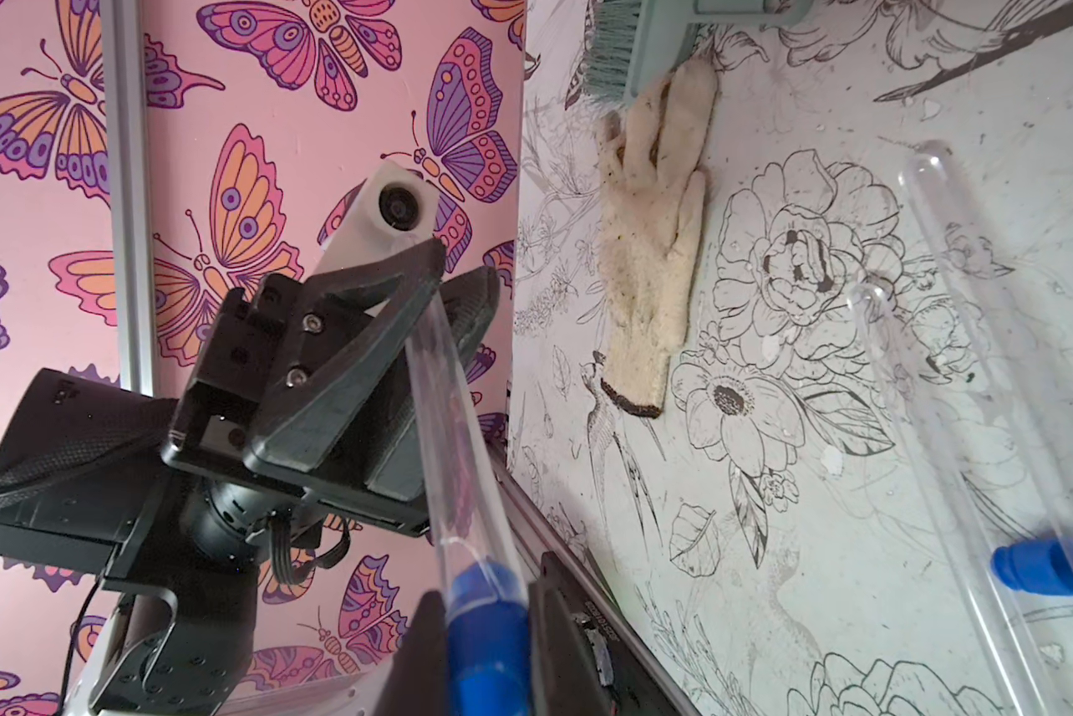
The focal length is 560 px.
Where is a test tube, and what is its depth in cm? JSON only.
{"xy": [487, 600], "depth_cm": 9.1}
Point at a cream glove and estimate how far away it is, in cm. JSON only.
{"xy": [654, 185], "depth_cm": 36.3}
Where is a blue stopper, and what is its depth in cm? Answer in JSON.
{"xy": [1033, 569], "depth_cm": 17.8}
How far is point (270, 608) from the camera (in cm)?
68.8
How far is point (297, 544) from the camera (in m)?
0.244
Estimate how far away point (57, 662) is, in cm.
62.5
